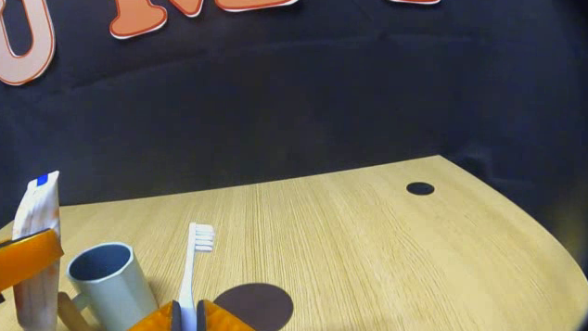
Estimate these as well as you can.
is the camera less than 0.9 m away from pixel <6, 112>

Yep

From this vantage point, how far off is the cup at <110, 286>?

About 19.1 cm

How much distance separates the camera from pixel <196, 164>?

About 57.1 cm

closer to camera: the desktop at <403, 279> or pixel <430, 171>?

The desktop at <403, 279>

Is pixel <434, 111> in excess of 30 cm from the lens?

Yep

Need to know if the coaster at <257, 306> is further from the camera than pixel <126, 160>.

Nope

